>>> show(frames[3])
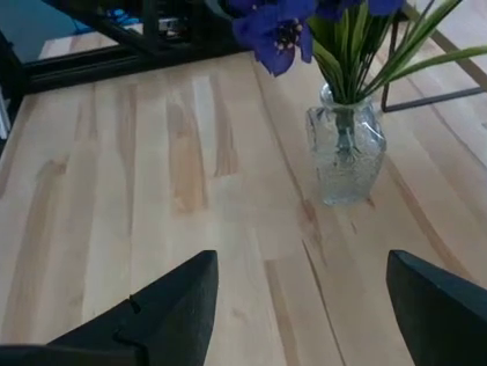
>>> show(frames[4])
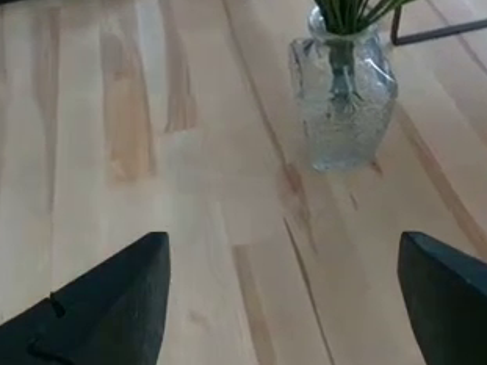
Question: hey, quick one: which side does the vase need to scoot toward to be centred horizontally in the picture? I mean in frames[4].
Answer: Left

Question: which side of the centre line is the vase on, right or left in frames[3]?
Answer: Right

